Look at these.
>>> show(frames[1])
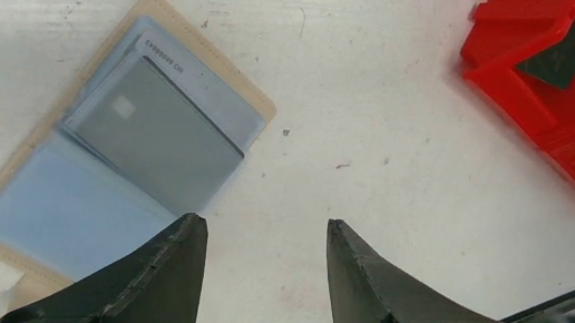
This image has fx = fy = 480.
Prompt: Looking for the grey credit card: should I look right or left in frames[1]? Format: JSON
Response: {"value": "left"}

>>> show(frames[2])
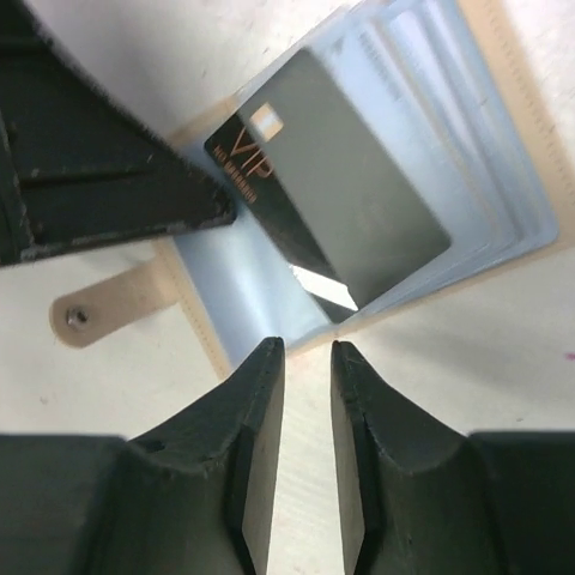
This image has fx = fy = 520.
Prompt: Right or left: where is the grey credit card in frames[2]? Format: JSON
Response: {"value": "right"}

